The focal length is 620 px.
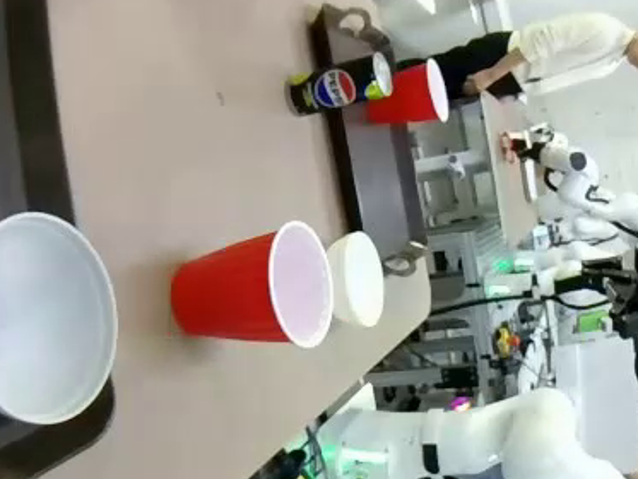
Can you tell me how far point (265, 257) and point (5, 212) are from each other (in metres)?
0.198

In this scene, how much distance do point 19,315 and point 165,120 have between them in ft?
0.865

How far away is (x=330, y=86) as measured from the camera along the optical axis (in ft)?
2.487

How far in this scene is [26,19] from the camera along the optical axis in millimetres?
380

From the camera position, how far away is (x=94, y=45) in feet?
1.578

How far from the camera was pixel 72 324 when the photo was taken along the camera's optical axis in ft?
1.257

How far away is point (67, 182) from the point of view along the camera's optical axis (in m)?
0.397

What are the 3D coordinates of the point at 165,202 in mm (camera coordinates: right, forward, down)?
(-140, 554, -35)

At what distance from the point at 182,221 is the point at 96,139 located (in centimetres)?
12.8

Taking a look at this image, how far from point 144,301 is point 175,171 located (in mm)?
133

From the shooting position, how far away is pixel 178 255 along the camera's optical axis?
56.0 centimetres

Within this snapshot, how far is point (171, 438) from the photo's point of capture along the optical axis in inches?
20.67

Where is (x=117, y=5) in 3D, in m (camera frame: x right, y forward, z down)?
(-0.180, 0.511, -0.212)

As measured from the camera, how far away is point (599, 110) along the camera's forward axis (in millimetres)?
4100

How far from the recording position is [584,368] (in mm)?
2389

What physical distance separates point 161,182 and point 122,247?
0.085 m

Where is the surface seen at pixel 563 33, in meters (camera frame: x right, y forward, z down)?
(0.941, 2.228, -0.833)
